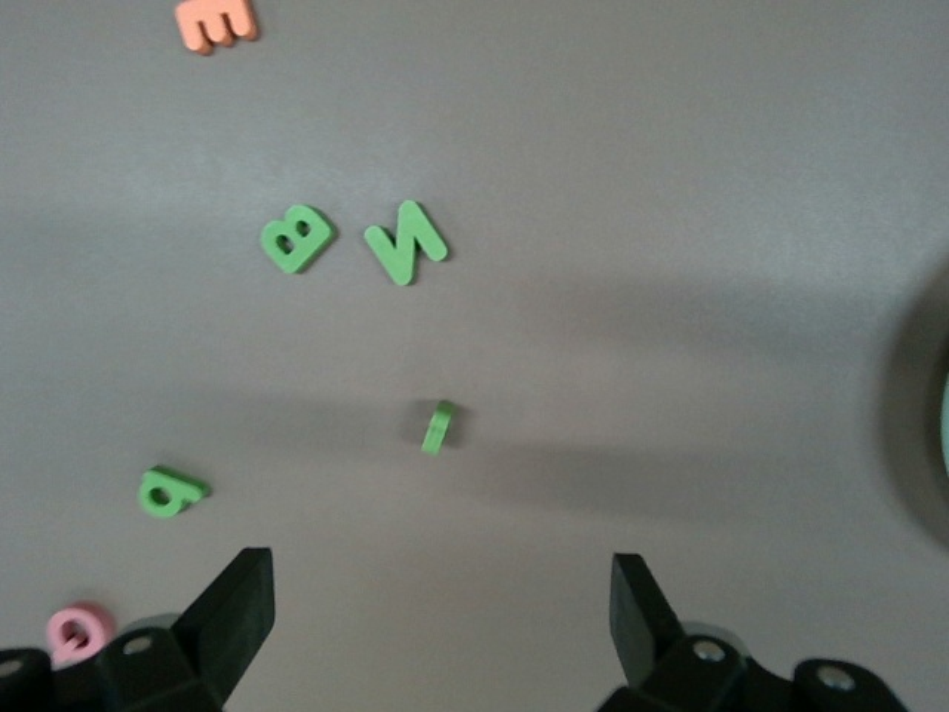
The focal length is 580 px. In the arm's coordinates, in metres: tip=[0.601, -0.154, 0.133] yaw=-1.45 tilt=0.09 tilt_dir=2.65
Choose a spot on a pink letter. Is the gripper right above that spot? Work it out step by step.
Pink letter: at (76, 632)
Spot straight below the gripper: (472, 443)
Offset right in the picture ≈ -0.231 m
Offset up in the picture ≈ -0.114 m
Picture right, in the arm's axes = (cos(yaw), sin(yaw)) = (cos(-1.45), sin(-1.45)) = (0.121, -0.993)
Picture up, in the arm's axes = (-sin(yaw), cos(yaw)) = (0.993, 0.121)
Move = offset right · picture right + offset up · picture up = -0.231 · (0.121, -0.993) + (-0.114) · (0.993, 0.121) = (-0.141, 0.216) m
Goal = tip + move = (0.601, -0.154) + (-0.141, 0.216) = (0.460, 0.062) m
Length of the move = √((-0.141)² + 0.216²) = 0.258 m
Lined up (within 0.02 m)? 0.258 ≥ 0.02, so no
